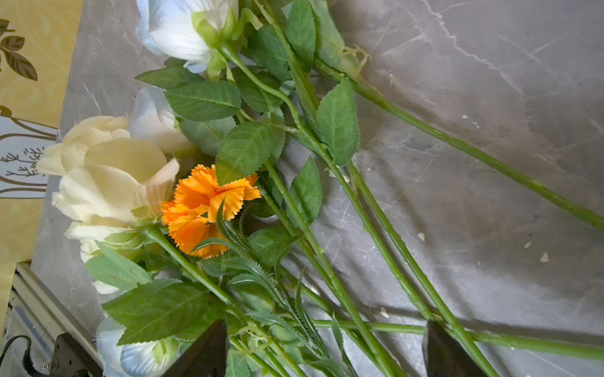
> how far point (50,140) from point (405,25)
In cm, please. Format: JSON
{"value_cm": 60.7}
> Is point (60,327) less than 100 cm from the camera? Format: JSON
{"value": true}
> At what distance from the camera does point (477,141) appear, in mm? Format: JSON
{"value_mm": 155}
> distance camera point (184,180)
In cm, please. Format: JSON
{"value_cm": 18.5}
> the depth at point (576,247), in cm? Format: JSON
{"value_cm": 12.8}
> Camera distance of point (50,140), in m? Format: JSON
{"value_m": 0.496}
